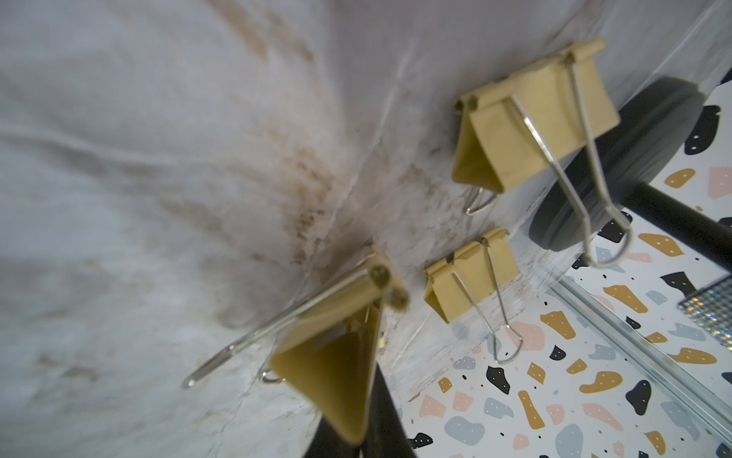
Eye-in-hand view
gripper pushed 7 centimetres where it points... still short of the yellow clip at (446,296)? no
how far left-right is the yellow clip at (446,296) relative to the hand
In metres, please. That's 0.04 metres to the right.
